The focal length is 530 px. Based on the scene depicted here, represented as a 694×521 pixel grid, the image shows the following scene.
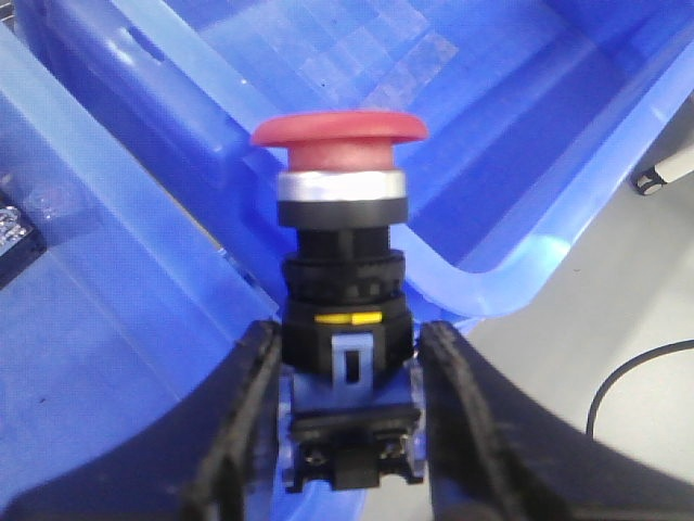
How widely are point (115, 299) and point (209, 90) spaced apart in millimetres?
139

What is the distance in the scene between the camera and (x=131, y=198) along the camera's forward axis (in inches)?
7.05

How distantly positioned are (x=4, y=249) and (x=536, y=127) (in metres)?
0.418

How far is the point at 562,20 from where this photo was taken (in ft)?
1.861

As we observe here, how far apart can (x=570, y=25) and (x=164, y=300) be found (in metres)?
0.535

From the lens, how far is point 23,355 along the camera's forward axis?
293 millimetres

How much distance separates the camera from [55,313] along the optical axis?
0.307 metres

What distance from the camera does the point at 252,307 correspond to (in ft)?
0.563

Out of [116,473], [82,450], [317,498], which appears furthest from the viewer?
[82,450]

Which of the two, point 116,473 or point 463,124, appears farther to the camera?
point 463,124

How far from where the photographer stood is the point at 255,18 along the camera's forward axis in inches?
18.01

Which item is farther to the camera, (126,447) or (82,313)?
(82,313)

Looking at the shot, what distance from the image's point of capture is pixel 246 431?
0.236 ft

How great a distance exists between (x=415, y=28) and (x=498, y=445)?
1.625 ft

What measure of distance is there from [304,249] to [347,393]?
0.103 feet

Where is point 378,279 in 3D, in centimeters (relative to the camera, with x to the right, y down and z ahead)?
(0.7, 0.9, 11.2)

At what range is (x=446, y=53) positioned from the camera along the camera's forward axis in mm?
502

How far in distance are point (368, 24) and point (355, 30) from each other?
0.017 meters

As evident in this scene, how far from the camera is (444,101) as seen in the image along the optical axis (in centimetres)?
47.5

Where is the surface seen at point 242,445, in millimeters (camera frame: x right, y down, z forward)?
(-13, 26, 68)

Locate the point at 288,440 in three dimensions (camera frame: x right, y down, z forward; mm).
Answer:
(-11, 39, 105)

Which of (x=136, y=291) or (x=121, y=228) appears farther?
(x=136, y=291)

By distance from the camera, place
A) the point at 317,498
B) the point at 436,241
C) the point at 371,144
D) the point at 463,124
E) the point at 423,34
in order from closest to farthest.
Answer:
the point at 371,144, the point at 317,498, the point at 436,241, the point at 463,124, the point at 423,34
